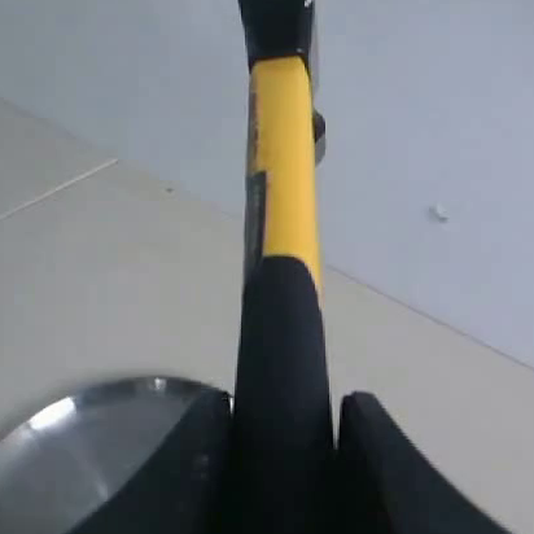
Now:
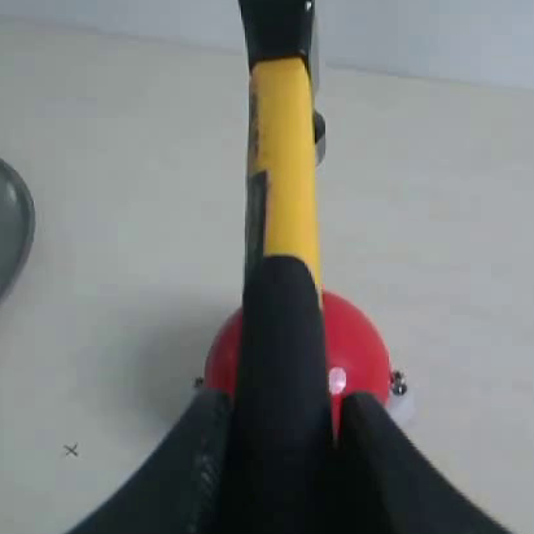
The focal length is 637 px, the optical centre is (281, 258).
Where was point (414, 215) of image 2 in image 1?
out of view
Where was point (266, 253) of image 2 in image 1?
moved
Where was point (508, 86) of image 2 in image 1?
out of view
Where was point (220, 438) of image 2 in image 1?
on the gripper
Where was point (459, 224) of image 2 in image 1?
out of view
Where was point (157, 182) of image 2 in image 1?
hidden
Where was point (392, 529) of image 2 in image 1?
on the gripper
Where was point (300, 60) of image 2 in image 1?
moved
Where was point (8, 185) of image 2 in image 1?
hidden
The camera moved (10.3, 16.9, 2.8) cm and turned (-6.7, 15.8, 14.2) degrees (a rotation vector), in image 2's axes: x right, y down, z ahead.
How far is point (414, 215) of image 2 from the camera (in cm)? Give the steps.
In image 1: out of view, so can't triangulate
Depth ≈ 44.7 cm
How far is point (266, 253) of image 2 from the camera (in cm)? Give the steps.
In image 1: it moved, so can't triangulate
Depth ≈ 12.6 cm
